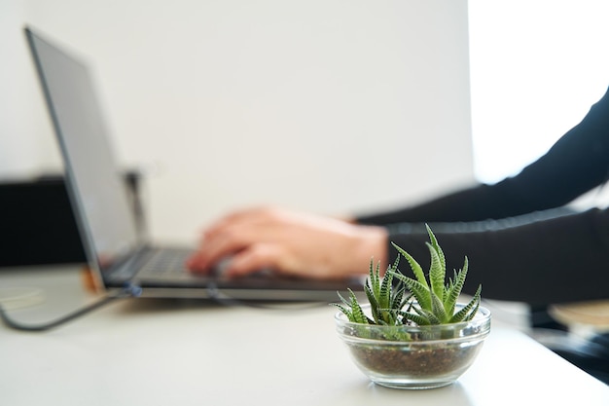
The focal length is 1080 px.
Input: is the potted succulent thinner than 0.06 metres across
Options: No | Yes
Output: No
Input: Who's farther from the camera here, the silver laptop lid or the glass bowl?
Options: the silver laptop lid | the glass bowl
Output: the silver laptop lid
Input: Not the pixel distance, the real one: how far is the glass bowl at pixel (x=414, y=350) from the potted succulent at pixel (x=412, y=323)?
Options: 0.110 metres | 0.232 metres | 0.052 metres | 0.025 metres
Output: 0.025 metres
